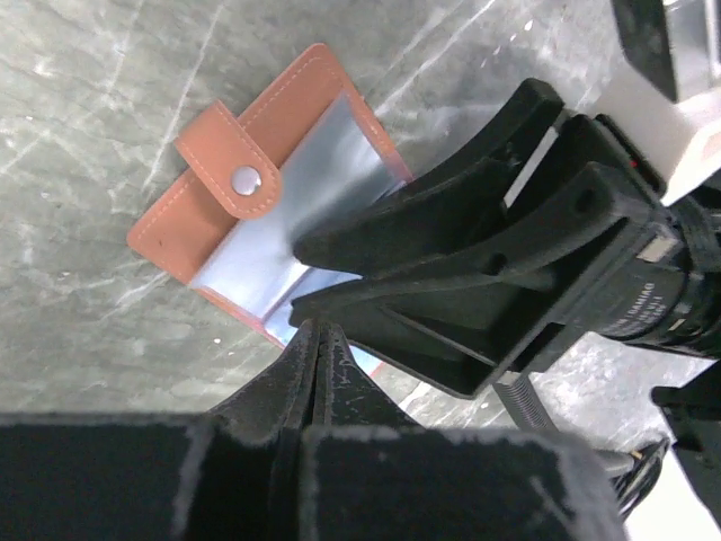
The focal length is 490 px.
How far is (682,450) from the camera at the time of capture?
21.3cm

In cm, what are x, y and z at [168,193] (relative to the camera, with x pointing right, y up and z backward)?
(-7.2, 2.9, -18.1)

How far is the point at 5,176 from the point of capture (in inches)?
6.01

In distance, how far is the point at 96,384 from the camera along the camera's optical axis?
0.664ft

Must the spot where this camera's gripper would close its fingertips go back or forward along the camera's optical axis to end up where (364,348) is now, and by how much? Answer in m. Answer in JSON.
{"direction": "forward", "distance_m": 0.046}

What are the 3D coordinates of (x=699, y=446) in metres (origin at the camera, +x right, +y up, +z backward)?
(0.143, -0.074, -0.207)

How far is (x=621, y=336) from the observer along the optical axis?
195 millimetres

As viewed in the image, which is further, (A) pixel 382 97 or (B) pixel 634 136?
(A) pixel 382 97

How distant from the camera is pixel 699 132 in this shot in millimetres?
143

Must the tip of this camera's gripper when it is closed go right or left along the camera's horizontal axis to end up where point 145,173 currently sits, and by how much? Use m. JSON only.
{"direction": "left", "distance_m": 0.067}

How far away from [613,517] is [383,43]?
0.661ft

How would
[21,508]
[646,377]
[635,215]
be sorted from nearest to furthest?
[21,508] < [635,215] < [646,377]

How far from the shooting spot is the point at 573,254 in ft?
0.510

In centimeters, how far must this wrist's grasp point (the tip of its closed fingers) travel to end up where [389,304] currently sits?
4.1

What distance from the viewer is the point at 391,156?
226mm

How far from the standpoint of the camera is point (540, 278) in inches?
6.39

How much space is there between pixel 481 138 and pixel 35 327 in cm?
18.8

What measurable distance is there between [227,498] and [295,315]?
148 millimetres

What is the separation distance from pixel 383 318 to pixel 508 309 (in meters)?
0.046

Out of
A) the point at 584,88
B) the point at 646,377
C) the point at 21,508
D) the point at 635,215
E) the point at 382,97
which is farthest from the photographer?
the point at 646,377

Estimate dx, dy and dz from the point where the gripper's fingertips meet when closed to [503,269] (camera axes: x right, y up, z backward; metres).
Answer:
(0.057, 0.019, -0.010)

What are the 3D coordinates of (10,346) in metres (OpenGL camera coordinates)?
(-0.132, -0.029, -0.177)

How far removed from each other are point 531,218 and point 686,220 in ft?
0.231

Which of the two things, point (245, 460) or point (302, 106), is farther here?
point (302, 106)

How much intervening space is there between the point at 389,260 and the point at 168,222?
0.308 feet

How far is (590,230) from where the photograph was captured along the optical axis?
0.142m

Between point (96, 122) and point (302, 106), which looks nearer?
point (96, 122)
